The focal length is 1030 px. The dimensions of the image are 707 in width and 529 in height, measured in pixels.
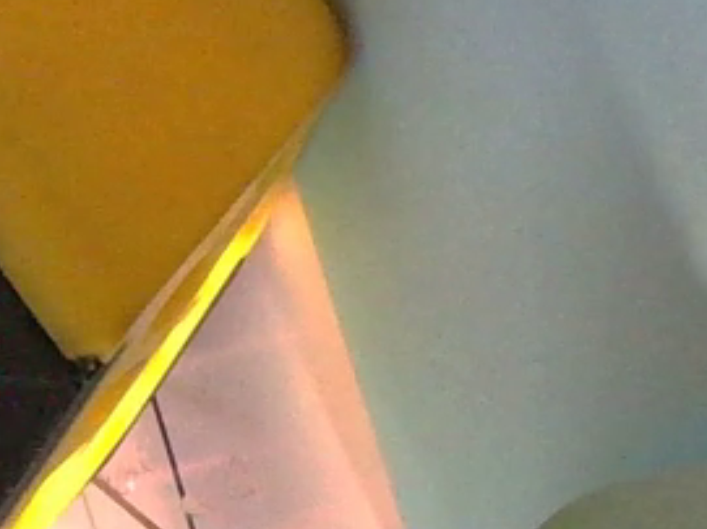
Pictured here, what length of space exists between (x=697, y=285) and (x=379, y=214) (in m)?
0.04

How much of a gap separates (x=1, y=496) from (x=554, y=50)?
2.07 inches

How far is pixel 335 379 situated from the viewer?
0.12 m

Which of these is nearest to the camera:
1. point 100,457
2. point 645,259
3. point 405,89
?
point 645,259

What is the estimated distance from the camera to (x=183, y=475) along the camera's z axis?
0.653ft

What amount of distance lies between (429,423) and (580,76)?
0.154ft

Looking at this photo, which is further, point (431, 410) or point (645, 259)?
point (431, 410)

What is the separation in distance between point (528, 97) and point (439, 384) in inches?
1.41

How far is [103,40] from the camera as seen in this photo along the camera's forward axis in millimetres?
83

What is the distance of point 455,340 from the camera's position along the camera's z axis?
0.10m

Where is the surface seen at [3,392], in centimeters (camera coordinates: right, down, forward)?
(-2.5, 0.9, 7.8)

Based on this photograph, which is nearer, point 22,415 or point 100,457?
point 22,415

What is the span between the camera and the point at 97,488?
276mm

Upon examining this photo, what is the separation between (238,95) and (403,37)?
0.60 inches

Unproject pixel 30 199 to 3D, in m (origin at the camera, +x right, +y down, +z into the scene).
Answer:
(-0.023, -0.005, 0.077)

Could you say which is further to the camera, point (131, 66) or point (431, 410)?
point (431, 410)

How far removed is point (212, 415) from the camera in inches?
6.76

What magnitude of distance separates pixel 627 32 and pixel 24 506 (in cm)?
6.0

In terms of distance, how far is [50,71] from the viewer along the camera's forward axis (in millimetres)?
80

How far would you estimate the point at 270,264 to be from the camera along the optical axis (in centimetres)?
13.2

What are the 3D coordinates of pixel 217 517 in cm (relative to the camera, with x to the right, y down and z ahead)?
(-2.4, 4.5, 18.7)

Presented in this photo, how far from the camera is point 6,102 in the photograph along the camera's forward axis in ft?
0.26

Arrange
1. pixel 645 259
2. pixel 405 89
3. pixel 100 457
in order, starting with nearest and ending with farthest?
pixel 645 259
pixel 405 89
pixel 100 457
